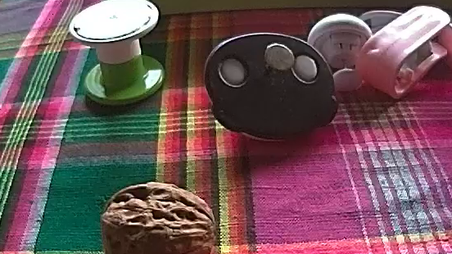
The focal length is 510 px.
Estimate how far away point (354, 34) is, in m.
0.189
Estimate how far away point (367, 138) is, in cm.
17.5
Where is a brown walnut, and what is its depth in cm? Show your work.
Pixel: (159, 231)
Edges: (102, 238), (214, 220)
Apparent size = √((214 − 102)² + (238 − 220)²) = 113 px
Actual size ≈ 2.9 cm
Depth = focal length × actual size ÷ apparent size = 510 × 2.9 ÷ 113 = 13.1 cm
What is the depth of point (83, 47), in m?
0.220
